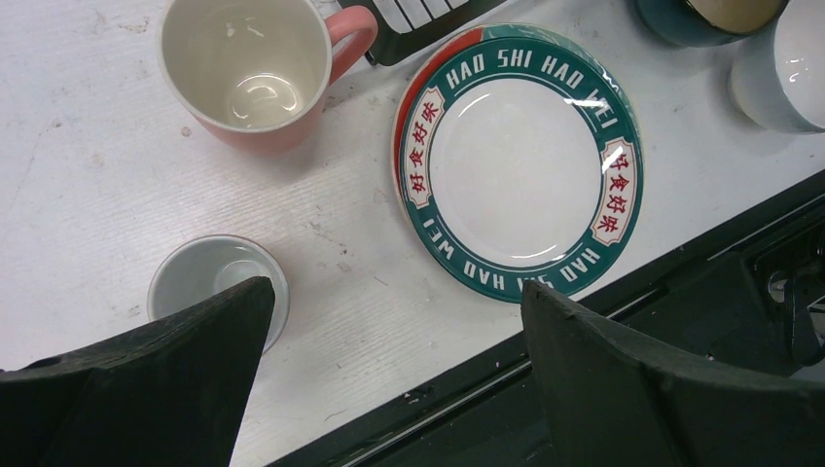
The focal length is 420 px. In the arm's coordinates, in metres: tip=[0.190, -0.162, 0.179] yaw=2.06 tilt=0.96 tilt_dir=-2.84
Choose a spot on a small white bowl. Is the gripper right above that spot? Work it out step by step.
Small white bowl: pixel (190, 287)
Going straight down, the gripper lands at: (346, 271)
Error right in the image ≈ -0.097 m
Error up in the image ≈ -0.008 m
Image right, in the arm's axes = (cos(yaw), sin(yaw)) = (cos(2.06), sin(2.06)) = (-0.470, 0.883)
Image up, in the arm's axes = (-sin(yaw), cos(yaw)) = (-0.883, -0.470)
Move = error right × image right + error up × image up = -0.097 × (-0.470, 0.883) + (-0.008) × (-0.883, -0.470) = (0.053, -0.082) m
Target = tip + move = (0.190, -0.162) + (0.053, -0.082) = (0.243, -0.244) m
Distance to move = √(0.053² + (-0.082)²) = 0.098 m
Lined up (within 0.02 m)? 0.098 ≥ 0.02, so no
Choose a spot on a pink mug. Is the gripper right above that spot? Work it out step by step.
Pink mug: pixel (250, 65)
Going straight down, the gripper lands at: (346, 271)
Error right in the image ≈ -0.070 m
Error up in the image ≈ 0.139 m
Image right, in the arm's axes = (cos(yaw), sin(yaw)) = (cos(2.06), sin(2.06)) = (-0.470, 0.883)
Image up, in the arm's axes = (-sin(yaw), cos(yaw)) = (-0.883, -0.470)
Move = error right × image right + error up × image up = -0.070 × (-0.470, 0.883) + 0.139 × (-0.883, -0.470) = (-0.090, -0.127) m
Target = tip + move = (0.190, -0.162) + (-0.090, -0.127) = (0.100, -0.289) m
Distance to move = √((-0.090)² + (-0.127)²) = 0.156 m
Lined up (within 0.02 m)? 0.156 ≥ 0.02, so no
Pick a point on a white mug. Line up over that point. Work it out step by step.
White mug: pixel (777, 73)
Going straight down, the gripper lands at: (346, 271)
Error right in the image ≈ 0.332 m
Error up in the image ≈ 0.161 m
Image right, in the arm's axes = (cos(yaw), sin(yaw)) = (cos(2.06), sin(2.06)) = (-0.470, 0.883)
Image up, in the arm's axes = (-sin(yaw), cos(yaw)) = (-0.883, -0.470)
Move = error right × image right + error up × image up = 0.332 × (-0.470, 0.883) + 0.161 × (-0.883, -0.470) = (-0.298, 0.217) m
Target = tip + move = (0.190, -0.162) + (-0.298, 0.217) = (-0.108, 0.055) m
Distance to move = √((-0.298)² + 0.217²) = 0.369 m
Lined up before the move (within 0.02 m)? 0.369 ≥ 0.02, so no
